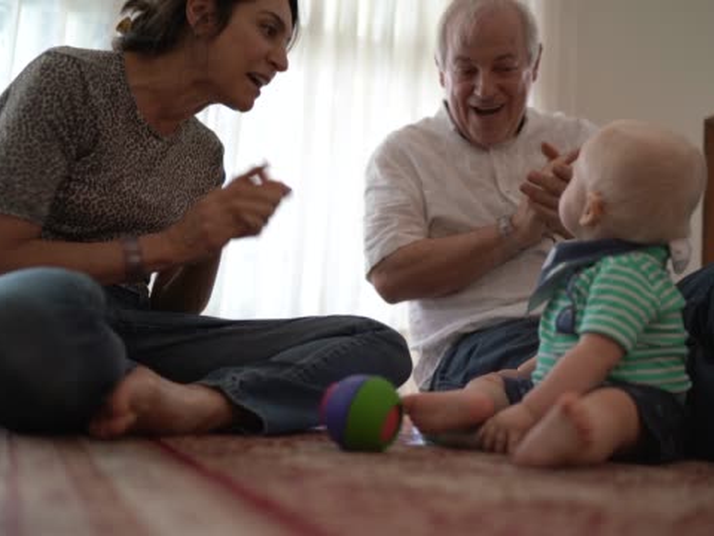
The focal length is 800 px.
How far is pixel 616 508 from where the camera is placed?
2.10ft

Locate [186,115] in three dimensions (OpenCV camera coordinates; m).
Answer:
(-0.28, -0.25, 1.35)

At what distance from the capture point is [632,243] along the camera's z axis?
3.25 ft

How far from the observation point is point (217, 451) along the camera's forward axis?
889 millimetres

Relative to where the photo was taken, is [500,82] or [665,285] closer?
[665,285]

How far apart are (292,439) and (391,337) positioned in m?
0.29

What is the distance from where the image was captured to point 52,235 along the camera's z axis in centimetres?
118

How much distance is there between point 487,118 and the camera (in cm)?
153

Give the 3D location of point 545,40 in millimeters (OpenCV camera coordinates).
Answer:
(686, -828, 2902)

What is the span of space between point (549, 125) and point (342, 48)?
4.43 feet

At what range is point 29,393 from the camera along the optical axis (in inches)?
34.9

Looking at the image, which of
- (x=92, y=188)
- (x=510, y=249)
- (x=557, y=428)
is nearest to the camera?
(x=557, y=428)

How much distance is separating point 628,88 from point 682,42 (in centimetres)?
31

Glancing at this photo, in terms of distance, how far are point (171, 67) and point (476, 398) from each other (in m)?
0.73

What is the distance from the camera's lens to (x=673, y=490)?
2.44 ft

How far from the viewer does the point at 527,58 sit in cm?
154

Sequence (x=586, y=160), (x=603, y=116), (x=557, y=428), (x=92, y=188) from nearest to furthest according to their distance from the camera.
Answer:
1. (x=557, y=428)
2. (x=586, y=160)
3. (x=92, y=188)
4. (x=603, y=116)

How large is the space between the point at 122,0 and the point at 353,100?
2.62ft

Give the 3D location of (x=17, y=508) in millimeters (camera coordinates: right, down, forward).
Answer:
(-233, 165, 566)

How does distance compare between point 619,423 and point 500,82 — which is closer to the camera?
point 619,423

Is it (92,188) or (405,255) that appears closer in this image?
(92,188)

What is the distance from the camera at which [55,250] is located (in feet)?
3.52

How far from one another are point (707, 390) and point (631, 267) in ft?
0.74
